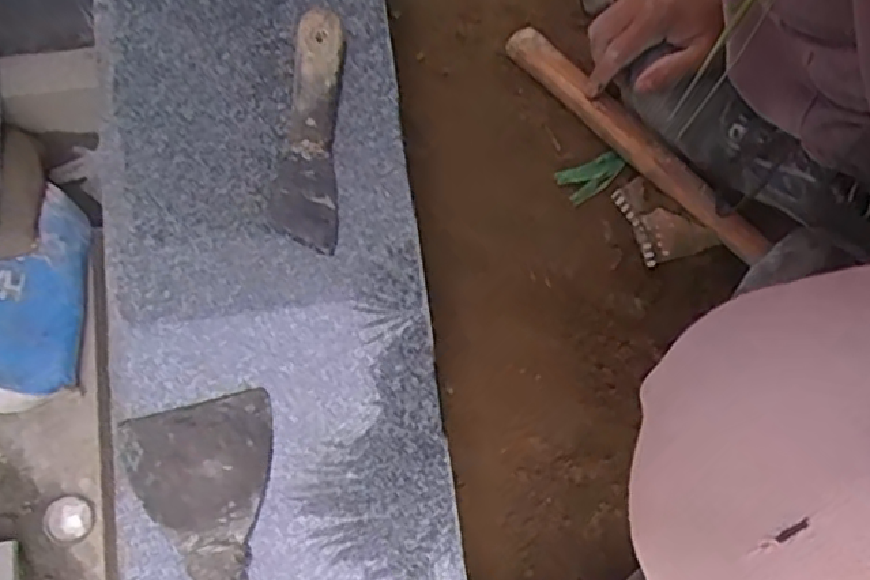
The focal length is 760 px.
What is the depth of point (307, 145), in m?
0.52
